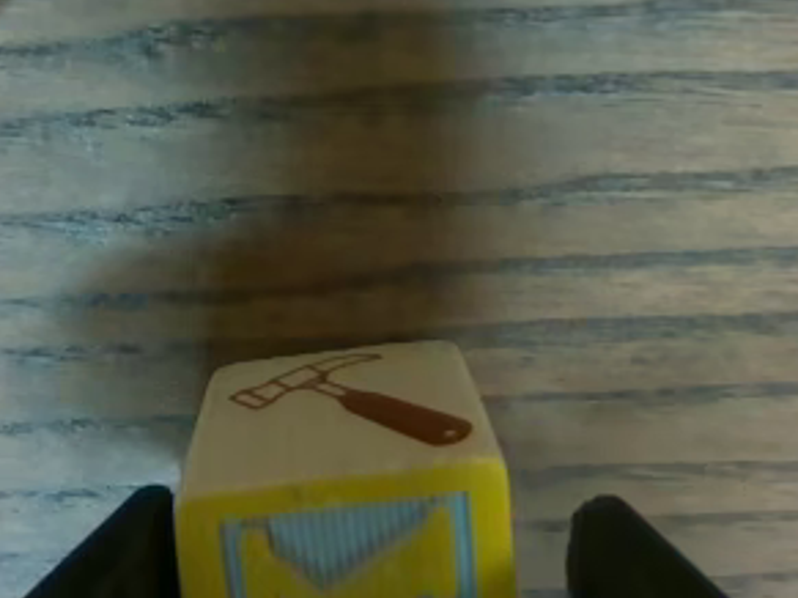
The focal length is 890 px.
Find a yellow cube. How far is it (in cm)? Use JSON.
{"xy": [341, 519], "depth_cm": 7.8}
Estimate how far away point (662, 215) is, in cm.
10.7
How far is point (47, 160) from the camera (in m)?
0.099
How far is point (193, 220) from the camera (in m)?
0.102
